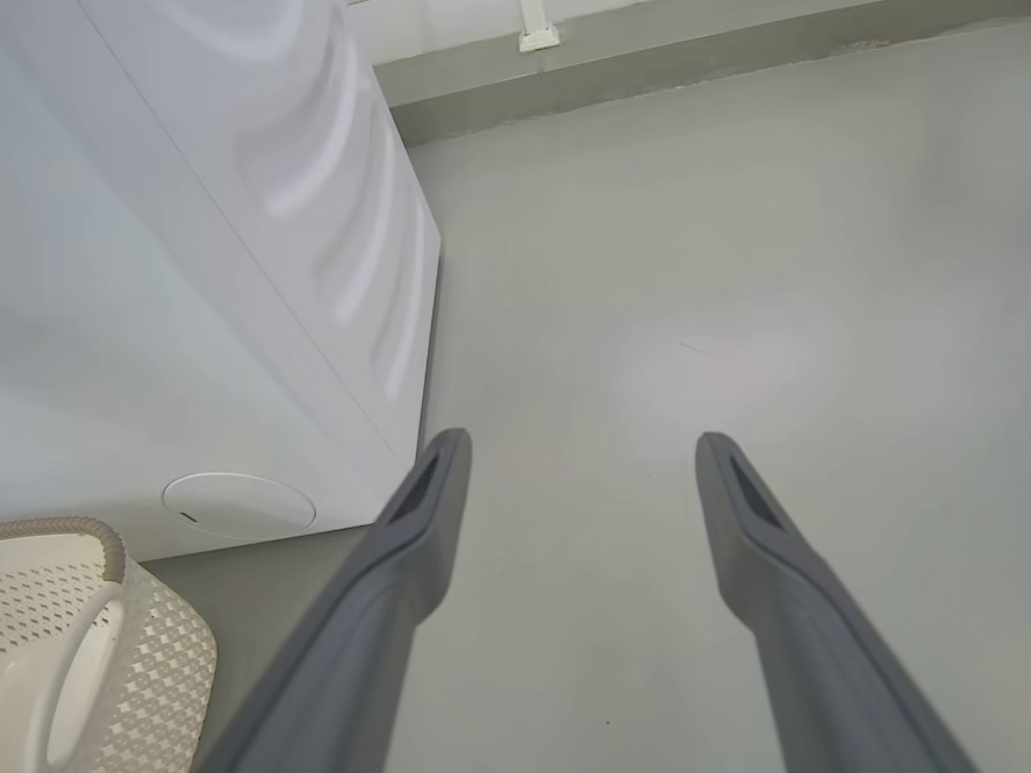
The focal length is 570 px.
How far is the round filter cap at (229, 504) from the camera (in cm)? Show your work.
Actual span ≈ 8.7 cm
Edges: (164, 490), (310, 522)
Apparent span = √((310 − 164)² + (522 − 490)²) = 149 px
Distance = focal length × actual span / apparent span = 570 × 8.7 / 149 = 33.3 cm
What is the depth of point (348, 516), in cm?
37.7
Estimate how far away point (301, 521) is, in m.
0.37
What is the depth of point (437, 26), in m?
0.73
